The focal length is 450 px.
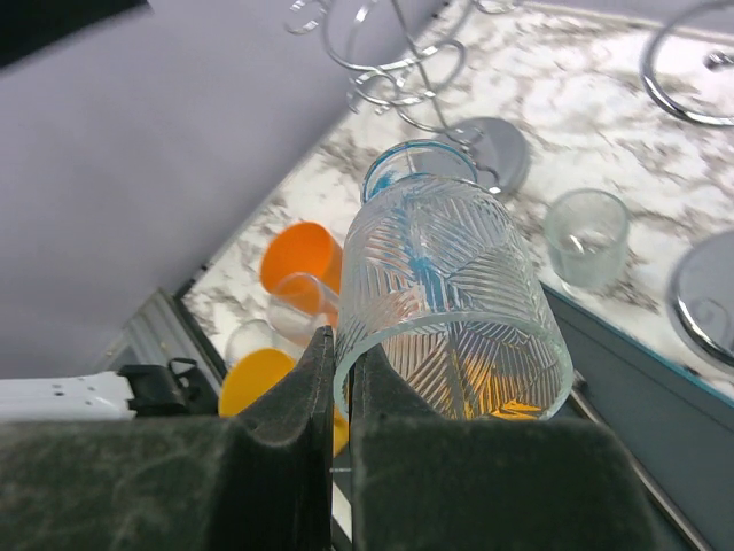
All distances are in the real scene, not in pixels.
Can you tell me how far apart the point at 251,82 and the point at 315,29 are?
134 mm

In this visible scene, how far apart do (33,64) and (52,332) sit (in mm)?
392

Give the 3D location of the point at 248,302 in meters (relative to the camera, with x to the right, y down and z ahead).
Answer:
(-0.183, 0.036, 0.675)

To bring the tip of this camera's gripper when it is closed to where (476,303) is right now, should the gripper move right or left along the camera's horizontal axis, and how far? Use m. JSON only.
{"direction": "right", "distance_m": 0.032}

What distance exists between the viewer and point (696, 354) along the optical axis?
0.40 metres

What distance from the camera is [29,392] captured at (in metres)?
0.40

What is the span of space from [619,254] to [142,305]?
72.2 cm

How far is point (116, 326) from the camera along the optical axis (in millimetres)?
758

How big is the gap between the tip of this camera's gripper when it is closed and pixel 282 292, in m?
0.29

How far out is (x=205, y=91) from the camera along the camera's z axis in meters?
0.65

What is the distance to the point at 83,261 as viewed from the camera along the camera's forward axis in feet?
2.19

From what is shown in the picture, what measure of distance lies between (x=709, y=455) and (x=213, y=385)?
0.55 metres

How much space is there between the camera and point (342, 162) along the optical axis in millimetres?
718

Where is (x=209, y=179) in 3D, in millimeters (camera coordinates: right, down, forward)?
(-261, -160, 724)

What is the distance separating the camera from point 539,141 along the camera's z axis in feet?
1.89

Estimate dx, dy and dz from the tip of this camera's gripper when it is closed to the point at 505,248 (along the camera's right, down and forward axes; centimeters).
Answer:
(4.5, -2.8, -1.8)

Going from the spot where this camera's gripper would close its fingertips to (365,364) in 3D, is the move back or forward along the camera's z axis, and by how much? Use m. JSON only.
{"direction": "back", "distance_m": 0.040}

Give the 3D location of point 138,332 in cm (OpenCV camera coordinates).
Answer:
(-38.9, 9.0, 74.7)

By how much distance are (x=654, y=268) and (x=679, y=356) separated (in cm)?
9.3

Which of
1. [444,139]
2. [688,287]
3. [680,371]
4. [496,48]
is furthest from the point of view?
[496,48]

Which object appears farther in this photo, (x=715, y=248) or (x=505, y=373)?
(x=715, y=248)

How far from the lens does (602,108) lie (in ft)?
1.83

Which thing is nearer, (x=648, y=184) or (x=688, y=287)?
(x=688, y=287)

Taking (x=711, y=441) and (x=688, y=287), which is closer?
(x=711, y=441)

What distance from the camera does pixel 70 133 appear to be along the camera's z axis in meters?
0.58

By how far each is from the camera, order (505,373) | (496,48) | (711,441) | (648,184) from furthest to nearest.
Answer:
(496,48)
(648,184)
(711,441)
(505,373)

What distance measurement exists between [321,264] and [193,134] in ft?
1.13
